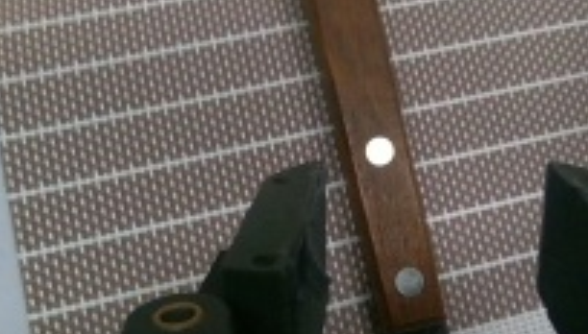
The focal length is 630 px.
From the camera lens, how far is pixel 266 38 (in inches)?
5.88

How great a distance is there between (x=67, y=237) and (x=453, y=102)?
91 mm

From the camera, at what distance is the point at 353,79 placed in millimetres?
138

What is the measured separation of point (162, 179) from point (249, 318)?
7.2 centimetres

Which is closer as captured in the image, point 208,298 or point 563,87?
point 208,298

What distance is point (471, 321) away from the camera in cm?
13.3

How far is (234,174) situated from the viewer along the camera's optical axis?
0.466 feet

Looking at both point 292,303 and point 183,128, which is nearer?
point 292,303

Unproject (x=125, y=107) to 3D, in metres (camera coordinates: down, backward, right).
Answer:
(-0.013, -0.146, -0.037)

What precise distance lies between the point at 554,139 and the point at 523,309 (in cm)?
4.1

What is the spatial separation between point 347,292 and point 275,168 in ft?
0.105

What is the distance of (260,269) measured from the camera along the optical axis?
0.243ft

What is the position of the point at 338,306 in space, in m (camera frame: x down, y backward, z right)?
(0.030, -0.134, 0.010)

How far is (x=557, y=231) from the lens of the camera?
0.311 feet

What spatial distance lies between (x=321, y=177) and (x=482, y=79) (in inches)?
2.54

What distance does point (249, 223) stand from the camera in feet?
0.280

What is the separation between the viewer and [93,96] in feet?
0.483

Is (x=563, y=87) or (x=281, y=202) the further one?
(x=563, y=87)

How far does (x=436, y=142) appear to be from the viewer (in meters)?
0.143

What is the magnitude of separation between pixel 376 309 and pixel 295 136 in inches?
1.68

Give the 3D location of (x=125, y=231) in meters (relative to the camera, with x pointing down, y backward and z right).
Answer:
(0.014, -0.140, -0.036)
